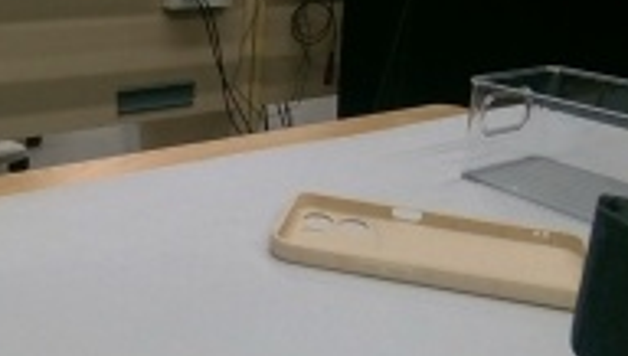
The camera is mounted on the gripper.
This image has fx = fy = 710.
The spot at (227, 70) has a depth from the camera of one hundred seventy-eight centimetres.
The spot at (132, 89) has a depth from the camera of one hundred sixty-four centimetres.
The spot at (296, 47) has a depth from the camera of one hundred ninety centimetres.
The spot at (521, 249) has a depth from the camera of forty-four centimetres.
